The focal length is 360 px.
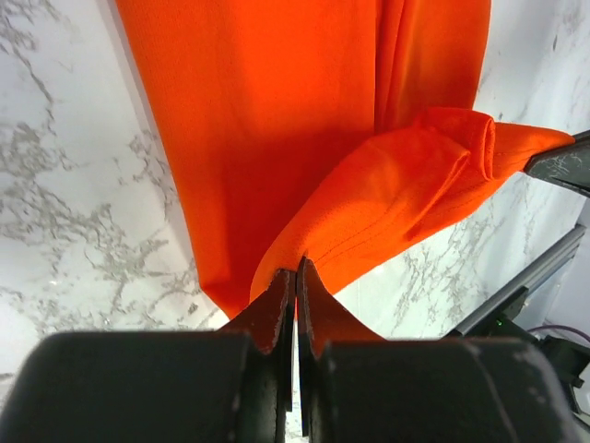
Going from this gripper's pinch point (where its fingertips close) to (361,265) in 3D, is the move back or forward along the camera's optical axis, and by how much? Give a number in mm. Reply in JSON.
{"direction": "forward", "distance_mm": 28}

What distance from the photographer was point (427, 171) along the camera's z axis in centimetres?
18.6

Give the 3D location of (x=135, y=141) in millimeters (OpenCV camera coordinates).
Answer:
(-71, -35, 155)

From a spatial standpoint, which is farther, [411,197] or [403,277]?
[403,277]

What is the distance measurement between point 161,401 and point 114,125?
0.144m

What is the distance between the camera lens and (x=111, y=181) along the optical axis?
15.6 cm

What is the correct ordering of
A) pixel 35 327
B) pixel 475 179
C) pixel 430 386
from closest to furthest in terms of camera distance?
1. pixel 430 386
2. pixel 35 327
3. pixel 475 179

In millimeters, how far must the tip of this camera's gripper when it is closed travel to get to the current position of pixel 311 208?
27

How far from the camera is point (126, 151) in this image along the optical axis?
0.154 meters

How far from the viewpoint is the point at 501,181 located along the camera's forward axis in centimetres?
20.5

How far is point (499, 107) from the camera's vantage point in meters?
0.312

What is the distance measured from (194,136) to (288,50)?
0.060m

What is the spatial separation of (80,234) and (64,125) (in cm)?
4.8

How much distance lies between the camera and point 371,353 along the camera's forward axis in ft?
0.107

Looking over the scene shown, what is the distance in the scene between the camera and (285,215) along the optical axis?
0.211 metres

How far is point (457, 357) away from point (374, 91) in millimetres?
198

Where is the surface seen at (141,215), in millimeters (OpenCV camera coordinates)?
(-75, -4, 171)

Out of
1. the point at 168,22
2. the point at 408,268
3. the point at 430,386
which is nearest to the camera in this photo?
the point at 430,386

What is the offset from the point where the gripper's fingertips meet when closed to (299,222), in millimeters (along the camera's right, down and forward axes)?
(1, -19, 1)

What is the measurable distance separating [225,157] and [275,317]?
109mm

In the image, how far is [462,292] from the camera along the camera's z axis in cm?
46.3

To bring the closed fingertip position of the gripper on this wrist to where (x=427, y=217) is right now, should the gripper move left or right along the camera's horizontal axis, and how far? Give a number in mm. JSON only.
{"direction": "right", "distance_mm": 70}

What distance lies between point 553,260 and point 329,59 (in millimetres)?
664

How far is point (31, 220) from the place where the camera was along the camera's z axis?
14.5 cm

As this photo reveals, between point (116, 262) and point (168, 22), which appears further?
point (116, 262)

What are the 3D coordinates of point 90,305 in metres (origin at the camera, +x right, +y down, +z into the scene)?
(-0.103, 0.040, 0.177)

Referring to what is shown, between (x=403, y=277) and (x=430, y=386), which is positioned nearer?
(x=430, y=386)
